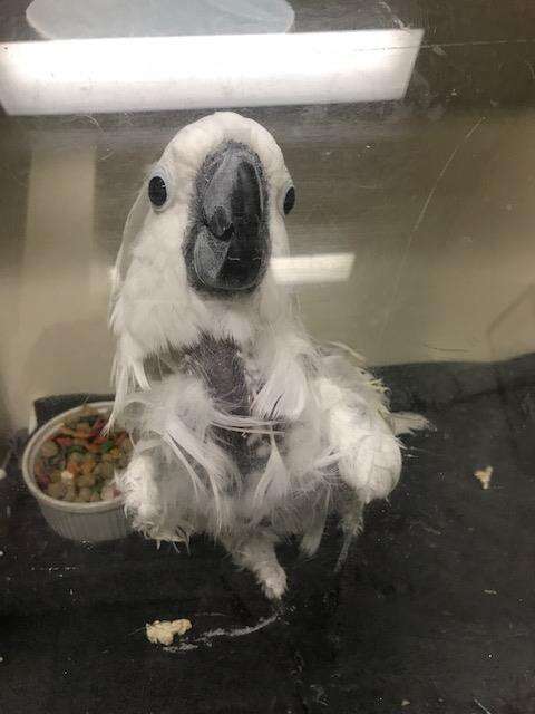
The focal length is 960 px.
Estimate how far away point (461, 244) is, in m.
0.795
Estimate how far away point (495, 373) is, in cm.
76.0
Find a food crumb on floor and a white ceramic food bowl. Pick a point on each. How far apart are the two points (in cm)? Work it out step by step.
Food crumb on floor: at (166, 630), depth ≈ 59.5 cm
White ceramic food bowl: at (74, 512), depth ≈ 62.7 cm
Difference across the image ≈ 9.3 cm
Depth difference = 62.7 - 59.5 = 3.2 cm
Total distance = sqrt(difference across the image^2 + depth difference^2) = sqrt(9.3^2 + 3.2^2) = 9.8 cm
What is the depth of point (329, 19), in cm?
76.0
